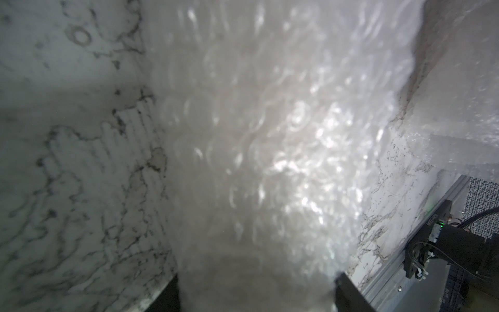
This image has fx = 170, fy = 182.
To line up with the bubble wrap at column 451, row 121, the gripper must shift right.
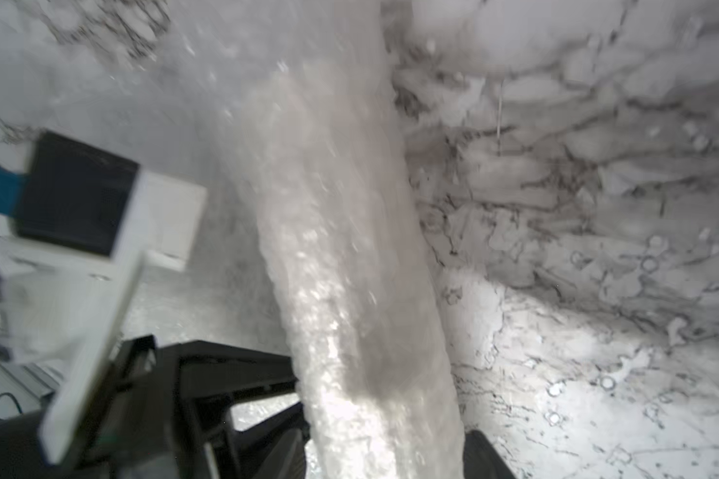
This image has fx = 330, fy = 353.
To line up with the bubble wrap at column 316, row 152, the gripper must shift left.
